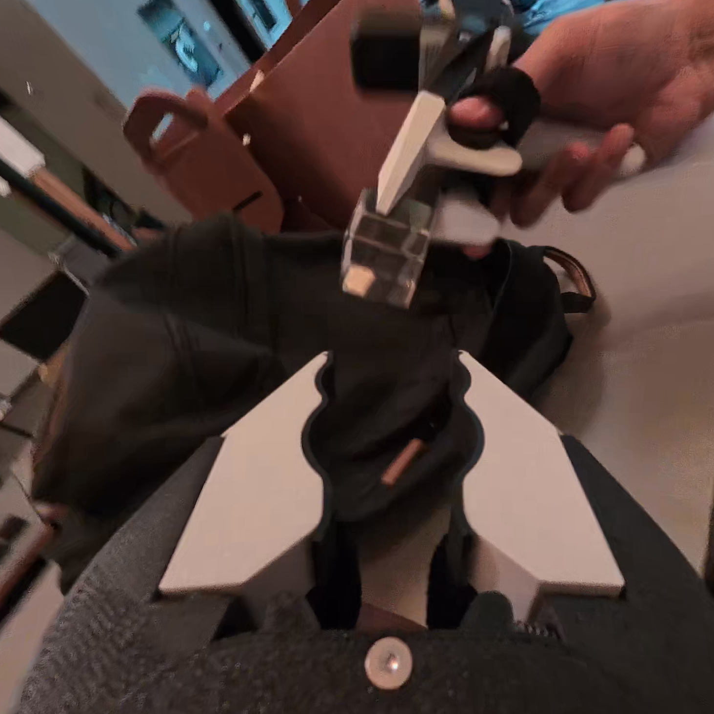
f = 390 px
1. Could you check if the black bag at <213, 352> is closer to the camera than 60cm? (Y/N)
Y
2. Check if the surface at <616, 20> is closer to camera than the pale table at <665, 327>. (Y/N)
Y
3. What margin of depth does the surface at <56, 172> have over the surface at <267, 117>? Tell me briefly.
My estimate is 520.9cm.
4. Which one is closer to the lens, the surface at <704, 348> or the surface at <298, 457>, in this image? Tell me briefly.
That would be the surface at <298, 457>.
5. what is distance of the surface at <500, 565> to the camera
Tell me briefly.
Approximately 6.2cm.
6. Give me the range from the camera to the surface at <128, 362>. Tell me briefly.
The surface at <128, 362> sits about 29.9cm away.
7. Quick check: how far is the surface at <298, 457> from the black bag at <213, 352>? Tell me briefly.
I'd say 24.3cm.
